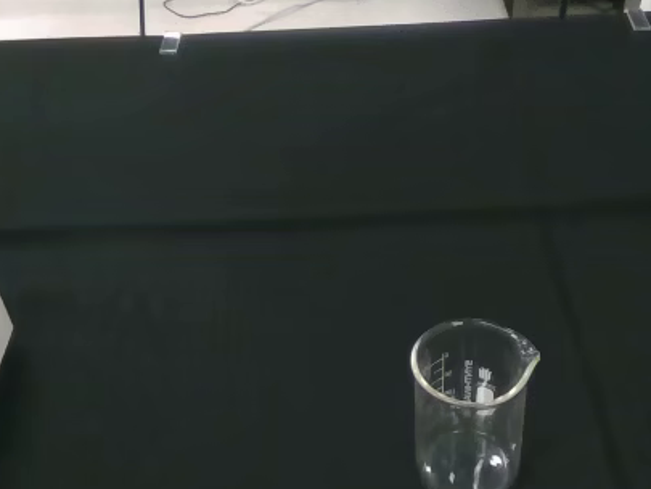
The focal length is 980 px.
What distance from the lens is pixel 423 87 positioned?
3.101 ft

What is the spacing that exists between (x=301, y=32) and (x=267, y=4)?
184.2 cm

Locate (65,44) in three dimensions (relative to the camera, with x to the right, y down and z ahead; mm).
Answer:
(-268, -207, 1041)

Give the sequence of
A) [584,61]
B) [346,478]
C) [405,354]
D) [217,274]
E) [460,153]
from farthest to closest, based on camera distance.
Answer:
1. [584,61]
2. [460,153]
3. [217,274]
4. [405,354]
5. [346,478]

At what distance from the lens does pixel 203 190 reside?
83.6cm

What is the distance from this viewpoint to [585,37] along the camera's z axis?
100.0 centimetres

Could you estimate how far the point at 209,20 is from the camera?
108.52 inches

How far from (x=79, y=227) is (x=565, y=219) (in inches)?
15.36

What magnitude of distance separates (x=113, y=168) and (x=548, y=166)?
376 millimetres

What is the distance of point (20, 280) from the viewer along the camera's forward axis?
760 mm

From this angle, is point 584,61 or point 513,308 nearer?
point 513,308

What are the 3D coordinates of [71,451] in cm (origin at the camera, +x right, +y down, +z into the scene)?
(-15.9, 13.1, 63.2)

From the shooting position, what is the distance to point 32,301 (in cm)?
74.2

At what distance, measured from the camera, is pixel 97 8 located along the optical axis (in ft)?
9.261

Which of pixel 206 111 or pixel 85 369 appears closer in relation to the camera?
pixel 85 369

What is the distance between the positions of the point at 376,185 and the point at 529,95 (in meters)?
0.200

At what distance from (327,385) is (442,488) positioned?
0.119m

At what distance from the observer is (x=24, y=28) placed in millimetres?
2750

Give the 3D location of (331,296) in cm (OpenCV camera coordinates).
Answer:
(0.5, 3.9, 72.7)

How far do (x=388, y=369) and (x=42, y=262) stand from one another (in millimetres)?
290

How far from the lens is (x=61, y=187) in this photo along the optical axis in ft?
2.789

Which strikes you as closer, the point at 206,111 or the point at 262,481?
the point at 262,481

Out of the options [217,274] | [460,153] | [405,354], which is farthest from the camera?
[460,153]
